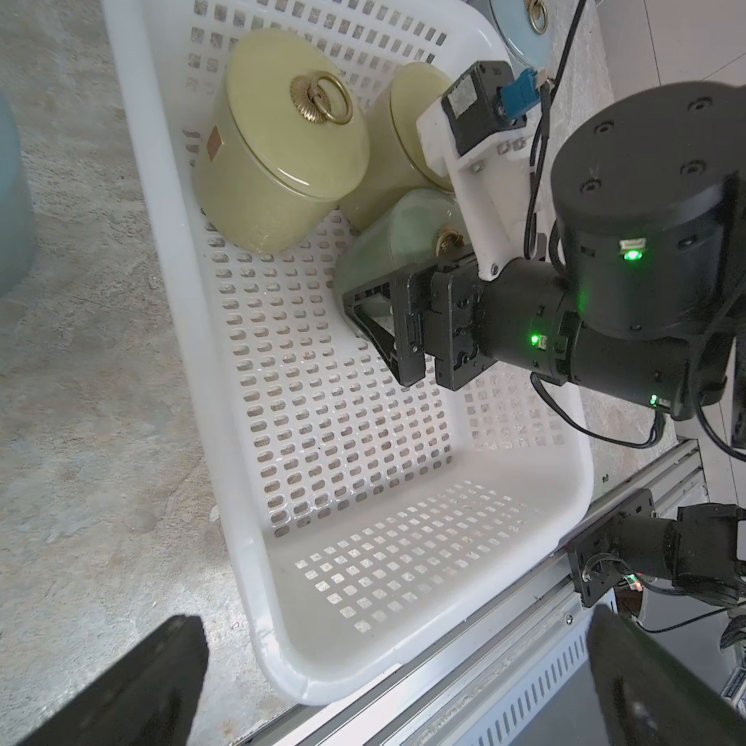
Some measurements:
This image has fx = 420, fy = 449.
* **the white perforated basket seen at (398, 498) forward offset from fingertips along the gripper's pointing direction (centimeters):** 18.1
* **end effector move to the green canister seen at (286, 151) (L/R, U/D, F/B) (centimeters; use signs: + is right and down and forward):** -5.7, -9.2, 16.7
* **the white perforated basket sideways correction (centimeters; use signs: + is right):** -0.4
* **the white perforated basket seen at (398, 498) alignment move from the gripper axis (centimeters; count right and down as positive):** -0.4, 12.4
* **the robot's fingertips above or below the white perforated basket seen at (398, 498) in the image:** below
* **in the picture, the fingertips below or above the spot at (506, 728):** above
